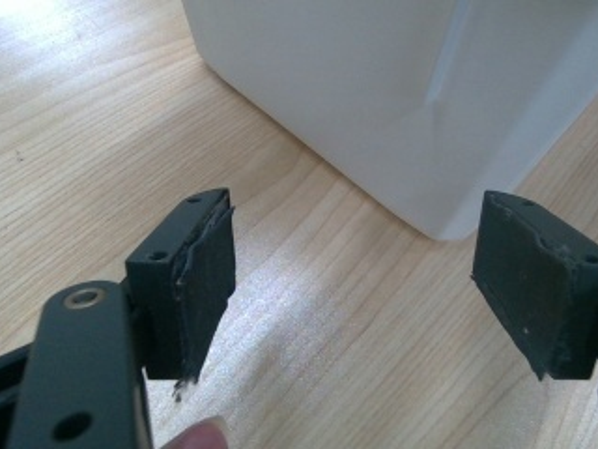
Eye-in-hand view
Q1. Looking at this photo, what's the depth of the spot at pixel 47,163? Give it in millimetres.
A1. It's 180 mm away.

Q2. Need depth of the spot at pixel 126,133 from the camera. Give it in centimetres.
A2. The spot at pixel 126,133 sits about 18.7 cm away.

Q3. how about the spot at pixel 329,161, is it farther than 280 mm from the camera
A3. nope

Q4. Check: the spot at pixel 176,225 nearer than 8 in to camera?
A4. yep

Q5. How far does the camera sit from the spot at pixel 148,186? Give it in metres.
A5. I'd estimate 0.174 m.

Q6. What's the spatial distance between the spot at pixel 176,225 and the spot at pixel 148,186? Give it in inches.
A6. Looks like 3.7 in.

